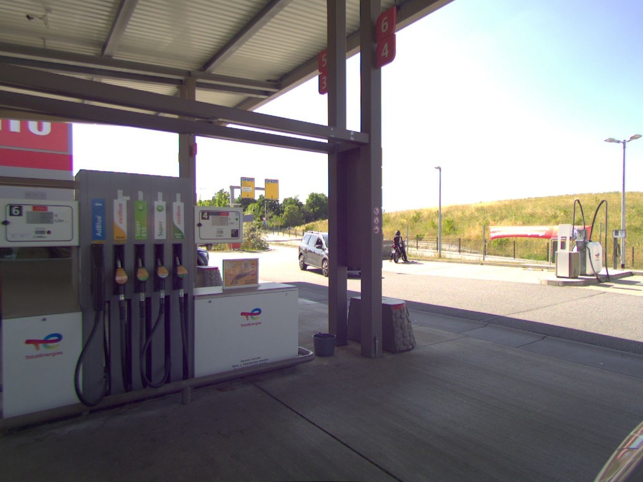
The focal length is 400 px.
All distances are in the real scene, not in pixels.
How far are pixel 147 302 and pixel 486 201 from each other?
2221 inches

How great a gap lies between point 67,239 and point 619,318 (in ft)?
28.5

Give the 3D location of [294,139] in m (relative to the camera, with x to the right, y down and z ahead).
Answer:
(-0.34, -1.25, 5.10)

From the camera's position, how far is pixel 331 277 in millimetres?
5656

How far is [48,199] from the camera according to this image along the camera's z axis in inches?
125

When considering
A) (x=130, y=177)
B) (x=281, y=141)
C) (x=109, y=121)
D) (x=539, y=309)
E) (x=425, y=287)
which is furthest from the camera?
(x=425, y=287)

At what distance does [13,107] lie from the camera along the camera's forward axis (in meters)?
3.45

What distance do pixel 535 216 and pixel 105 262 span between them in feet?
163

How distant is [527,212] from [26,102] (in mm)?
51778

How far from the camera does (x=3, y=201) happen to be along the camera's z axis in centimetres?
300

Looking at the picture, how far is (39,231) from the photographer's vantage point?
10.3 feet

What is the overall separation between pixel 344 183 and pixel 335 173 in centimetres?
18

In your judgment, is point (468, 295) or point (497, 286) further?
point (497, 286)

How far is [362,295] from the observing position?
1009cm

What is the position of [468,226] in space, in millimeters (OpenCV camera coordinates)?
(17542, -1674, 47398)

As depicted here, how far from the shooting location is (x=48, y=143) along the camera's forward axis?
25.2m

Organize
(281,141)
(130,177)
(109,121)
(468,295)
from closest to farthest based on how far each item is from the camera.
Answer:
(130,177)
(109,121)
(281,141)
(468,295)

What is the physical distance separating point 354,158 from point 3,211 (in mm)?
3924

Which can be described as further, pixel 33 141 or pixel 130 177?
pixel 33 141

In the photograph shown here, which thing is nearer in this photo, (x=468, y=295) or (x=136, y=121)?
(x=136, y=121)

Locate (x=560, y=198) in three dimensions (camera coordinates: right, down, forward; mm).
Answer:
(33096, -5708, 55048)

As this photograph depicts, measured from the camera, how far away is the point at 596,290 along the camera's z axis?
11.0 meters

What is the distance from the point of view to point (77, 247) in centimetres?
339
